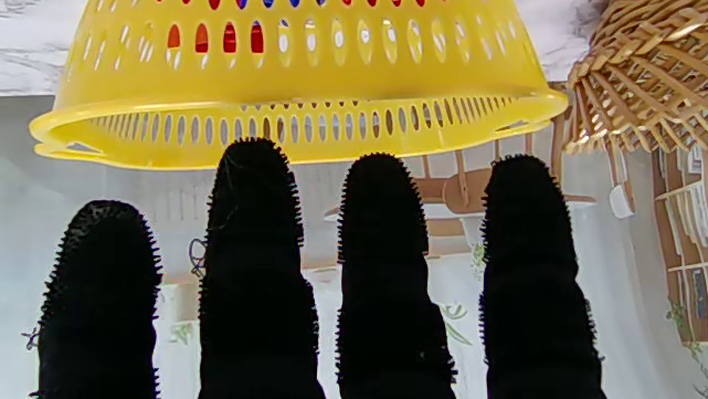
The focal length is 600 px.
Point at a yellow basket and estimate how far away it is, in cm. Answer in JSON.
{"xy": [299, 23], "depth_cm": 15.8}
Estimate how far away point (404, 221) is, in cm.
11.9
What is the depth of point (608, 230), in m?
0.894
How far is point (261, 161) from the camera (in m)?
0.125
